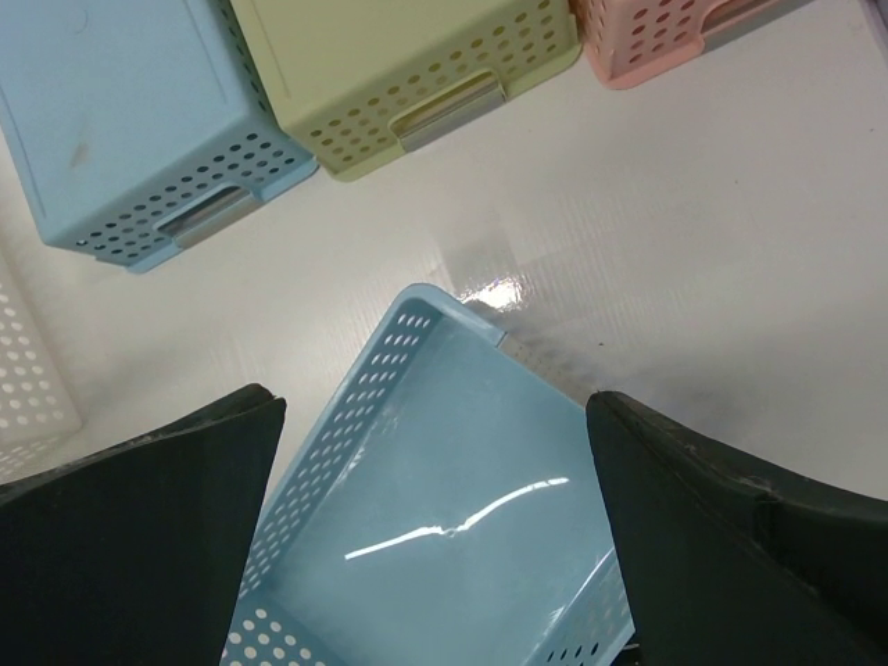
How far back from the lens is the large blue container at (433, 533), in centimeters? Digits only.
=> 39.8
What forward advance puts the fingertips level with the basket at (408, 70), in centimeters? Digits only.
=> 25.1
Where does the basket at (408, 70) sit, left or right, with respect to the gripper?
=> left
